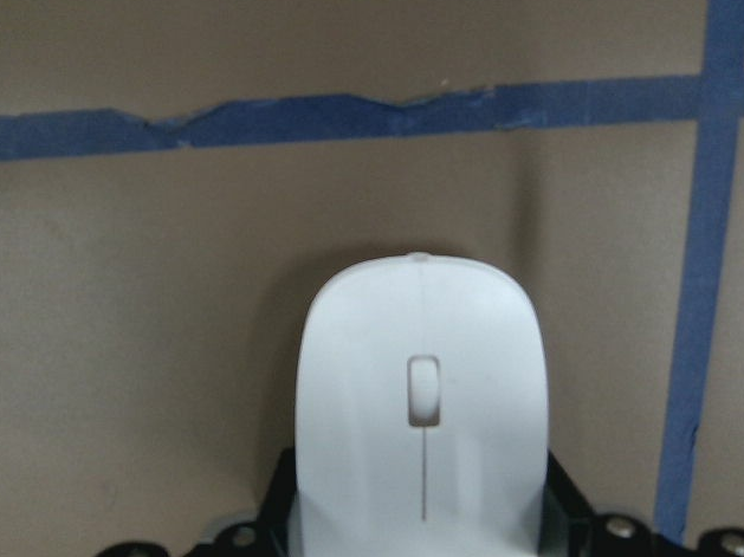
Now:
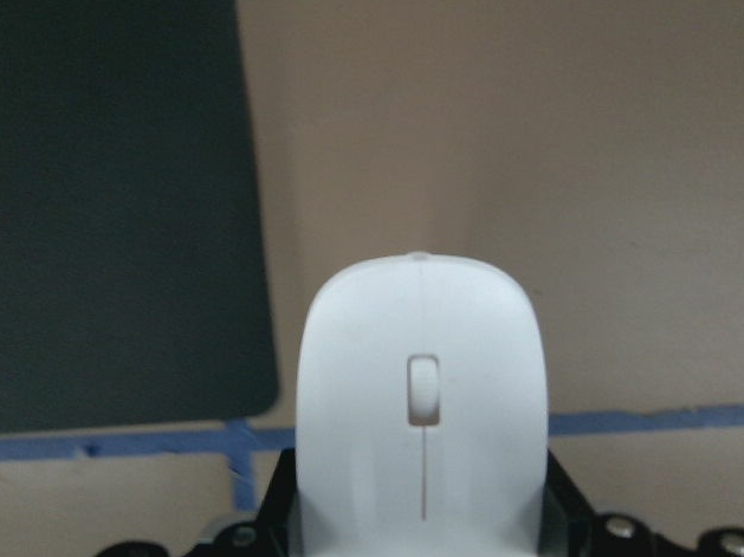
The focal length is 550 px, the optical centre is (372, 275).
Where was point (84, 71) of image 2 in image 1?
out of view
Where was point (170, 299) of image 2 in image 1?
out of view
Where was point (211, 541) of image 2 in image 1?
on the gripper
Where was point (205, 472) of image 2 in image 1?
out of view
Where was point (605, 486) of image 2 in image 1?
[355, 251]
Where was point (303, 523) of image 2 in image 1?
moved
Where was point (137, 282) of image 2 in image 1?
out of view
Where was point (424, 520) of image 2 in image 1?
moved
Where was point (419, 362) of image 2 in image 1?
moved
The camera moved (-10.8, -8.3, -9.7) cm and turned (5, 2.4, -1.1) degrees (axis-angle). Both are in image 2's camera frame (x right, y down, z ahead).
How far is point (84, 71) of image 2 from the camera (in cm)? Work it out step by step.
Same point in image 1: out of view, so can't triangulate
Depth: about 18.7 cm
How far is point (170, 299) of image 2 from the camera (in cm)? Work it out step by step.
Same point in image 1: out of view, so can't triangulate
Depth: about 20.5 cm
